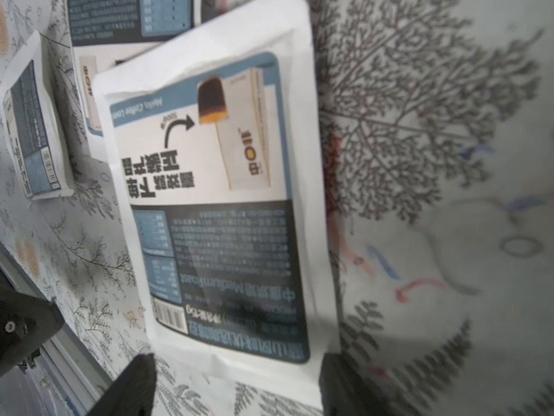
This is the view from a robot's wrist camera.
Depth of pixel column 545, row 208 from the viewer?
Roughly 6.9 cm from the viewpoint.
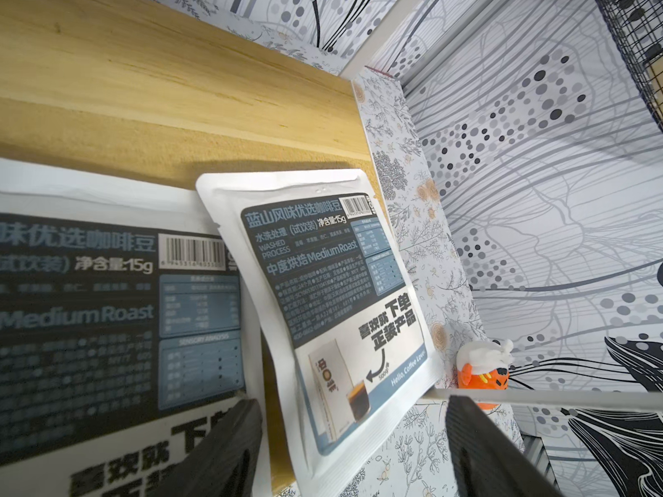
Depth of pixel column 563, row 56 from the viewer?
Roughly 43.5 cm from the viewpoint.
